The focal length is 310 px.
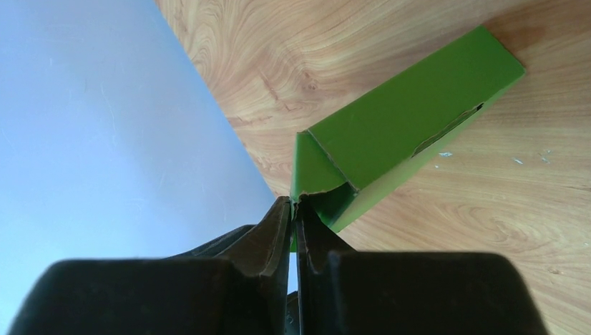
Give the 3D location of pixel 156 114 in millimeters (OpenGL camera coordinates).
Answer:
(-284, 109, -623)

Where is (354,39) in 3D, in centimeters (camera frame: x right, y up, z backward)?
(3.4, 7.3, -17.3)

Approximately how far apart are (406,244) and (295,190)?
20.7 centimetres

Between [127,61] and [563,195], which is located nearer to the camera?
[563,195]

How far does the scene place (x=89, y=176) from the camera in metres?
0.594

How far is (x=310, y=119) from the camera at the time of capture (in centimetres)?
28.9

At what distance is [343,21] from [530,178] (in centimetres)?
12.2

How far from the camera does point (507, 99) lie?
12.0cm

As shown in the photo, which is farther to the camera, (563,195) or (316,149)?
(563,195)

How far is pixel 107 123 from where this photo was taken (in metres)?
0.595

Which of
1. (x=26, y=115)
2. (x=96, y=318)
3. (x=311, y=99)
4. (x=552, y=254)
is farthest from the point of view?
(x=26, y=115)

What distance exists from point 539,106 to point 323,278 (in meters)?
0.117

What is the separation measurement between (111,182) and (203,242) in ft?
0.742

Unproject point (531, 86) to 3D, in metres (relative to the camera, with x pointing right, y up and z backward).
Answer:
(0.086, 0.029, -0.110)

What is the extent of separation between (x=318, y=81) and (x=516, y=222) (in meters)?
0.156

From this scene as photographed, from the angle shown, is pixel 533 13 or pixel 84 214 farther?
pixel 84 214

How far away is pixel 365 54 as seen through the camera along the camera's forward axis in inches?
6.80

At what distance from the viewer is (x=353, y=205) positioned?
0.353 feet

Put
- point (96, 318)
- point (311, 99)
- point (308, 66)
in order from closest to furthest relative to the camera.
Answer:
point (96, 318) → point (308, 66) → point (311, 99)

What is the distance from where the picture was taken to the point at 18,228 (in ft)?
1.851

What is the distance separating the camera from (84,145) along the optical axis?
58.6 cm

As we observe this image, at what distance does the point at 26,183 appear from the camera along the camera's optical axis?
1.839ft

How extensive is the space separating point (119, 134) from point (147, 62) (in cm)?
15.3
